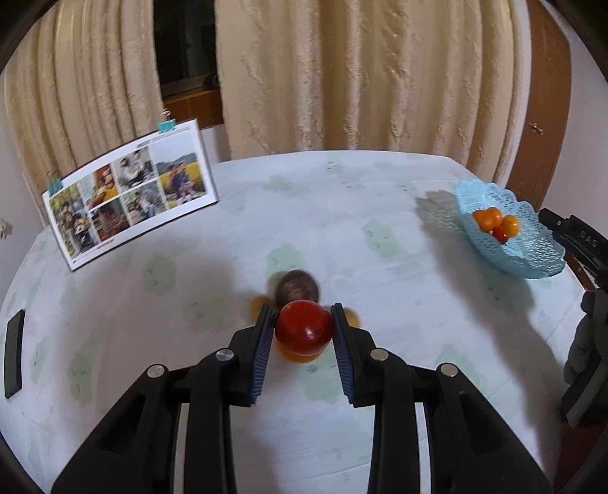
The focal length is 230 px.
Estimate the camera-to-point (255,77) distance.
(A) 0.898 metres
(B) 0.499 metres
(B)

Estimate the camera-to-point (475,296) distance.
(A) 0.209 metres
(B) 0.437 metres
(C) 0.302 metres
(A)

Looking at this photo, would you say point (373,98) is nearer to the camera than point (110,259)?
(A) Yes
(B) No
(B)

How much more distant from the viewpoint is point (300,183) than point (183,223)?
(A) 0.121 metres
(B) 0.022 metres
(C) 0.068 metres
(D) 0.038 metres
(C)

